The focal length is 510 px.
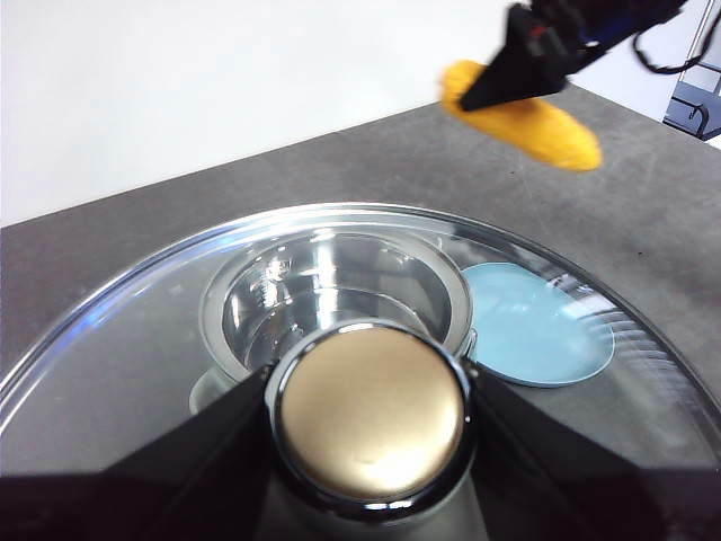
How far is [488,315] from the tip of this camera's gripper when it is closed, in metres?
0.492

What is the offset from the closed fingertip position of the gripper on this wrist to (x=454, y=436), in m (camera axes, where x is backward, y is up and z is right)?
(0.039, -0.003, 0.016)

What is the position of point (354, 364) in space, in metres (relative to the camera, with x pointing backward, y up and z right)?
(-0.103, -0.019, -0.003)

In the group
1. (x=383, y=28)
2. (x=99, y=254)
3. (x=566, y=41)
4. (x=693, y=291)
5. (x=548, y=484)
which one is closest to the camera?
(x=548, y=484)

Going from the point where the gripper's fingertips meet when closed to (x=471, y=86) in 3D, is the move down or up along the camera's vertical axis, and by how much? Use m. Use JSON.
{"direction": "up", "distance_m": 0.171}

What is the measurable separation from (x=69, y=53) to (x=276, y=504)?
0.741 m

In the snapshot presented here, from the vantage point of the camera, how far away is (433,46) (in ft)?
3.200

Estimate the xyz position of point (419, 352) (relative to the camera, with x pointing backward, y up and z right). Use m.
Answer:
(-0.105, -0.017, 0.010)

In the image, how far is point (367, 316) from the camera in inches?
10.20

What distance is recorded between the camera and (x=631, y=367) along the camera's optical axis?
193 mm

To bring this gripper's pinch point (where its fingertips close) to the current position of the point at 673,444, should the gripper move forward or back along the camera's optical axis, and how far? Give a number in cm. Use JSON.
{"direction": "forward", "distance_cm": 3.8}

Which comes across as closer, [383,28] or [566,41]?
[566,41]

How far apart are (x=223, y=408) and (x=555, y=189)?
79.6cm

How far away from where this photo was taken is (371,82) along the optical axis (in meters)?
0.947

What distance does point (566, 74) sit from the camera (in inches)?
14.31

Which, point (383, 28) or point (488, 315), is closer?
point (488, 315)

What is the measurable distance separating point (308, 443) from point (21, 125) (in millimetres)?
767

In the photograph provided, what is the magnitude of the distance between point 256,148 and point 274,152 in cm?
3.2

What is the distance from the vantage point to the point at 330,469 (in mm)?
88

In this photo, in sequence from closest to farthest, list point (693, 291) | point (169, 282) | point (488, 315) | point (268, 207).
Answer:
point (169, 282)
point (488, 315)
point (693, 291)
point (268, 207)

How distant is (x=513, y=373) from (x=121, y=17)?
65.7 cm

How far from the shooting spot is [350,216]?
0.263m

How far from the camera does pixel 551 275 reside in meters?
0.262

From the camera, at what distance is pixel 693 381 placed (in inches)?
6.89

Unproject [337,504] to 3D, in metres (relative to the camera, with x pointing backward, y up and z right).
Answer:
(-0.085, -0.039, -0.005)

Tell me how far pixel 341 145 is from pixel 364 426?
86.6cm

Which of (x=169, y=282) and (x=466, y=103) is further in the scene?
(x=466, y=103)
